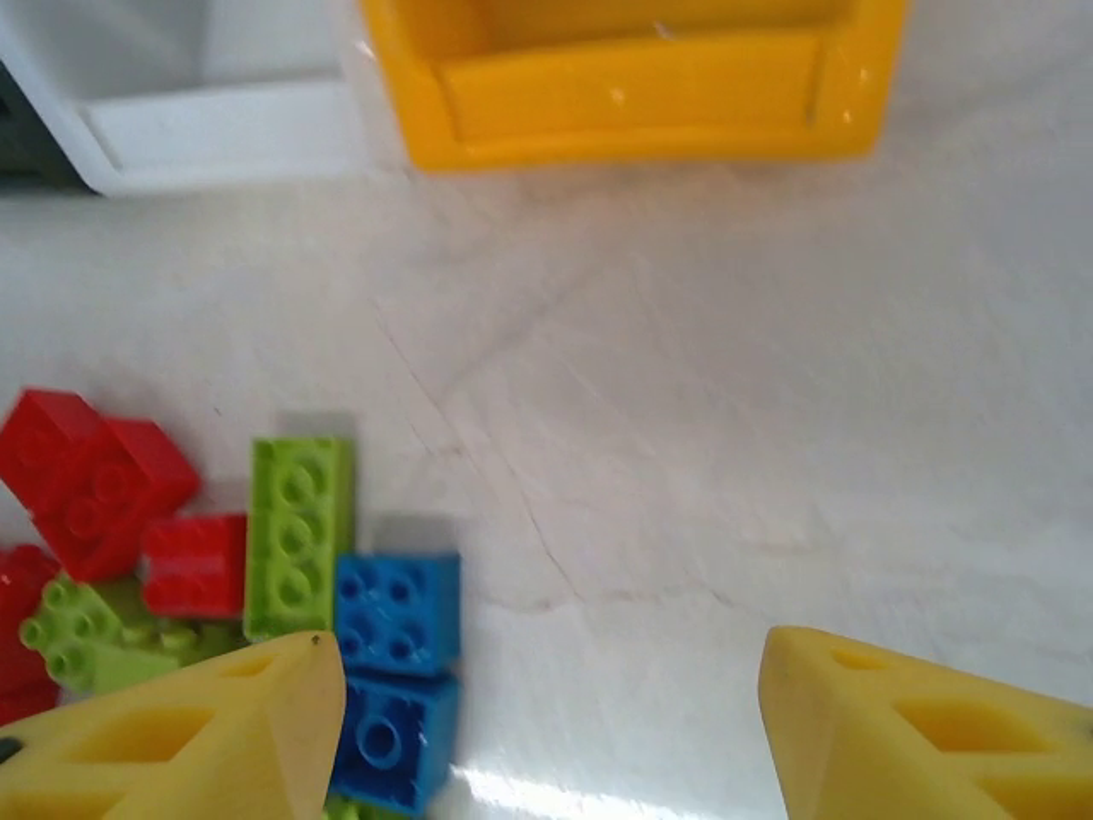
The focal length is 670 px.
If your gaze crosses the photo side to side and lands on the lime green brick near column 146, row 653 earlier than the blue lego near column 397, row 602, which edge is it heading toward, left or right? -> right
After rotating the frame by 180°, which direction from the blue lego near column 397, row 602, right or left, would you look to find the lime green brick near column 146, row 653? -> right
